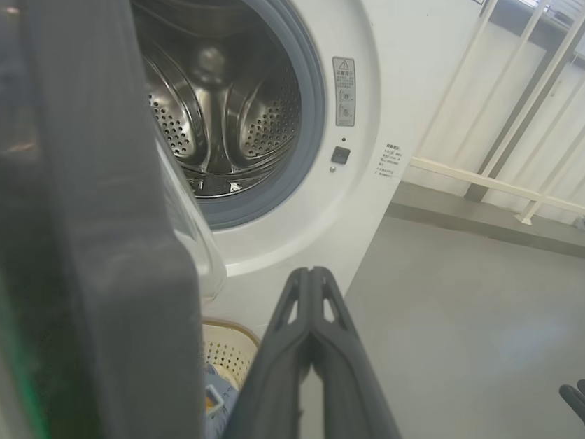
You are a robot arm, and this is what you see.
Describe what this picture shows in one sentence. A dark gripper points toward an open, empty-looking front-loading washing machine, with a basket holding some fabric below it and a pale railing off to the right.
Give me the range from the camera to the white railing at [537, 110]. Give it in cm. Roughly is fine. 132 centimeters.
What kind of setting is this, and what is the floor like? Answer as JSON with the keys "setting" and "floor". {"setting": "laundry area beside a railing", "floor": "plain grey"}
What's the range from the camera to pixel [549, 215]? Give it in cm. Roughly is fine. 159 centimeters.
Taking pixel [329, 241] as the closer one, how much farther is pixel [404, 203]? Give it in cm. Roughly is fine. 89 centimeters.
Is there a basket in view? Yes, partly in view.
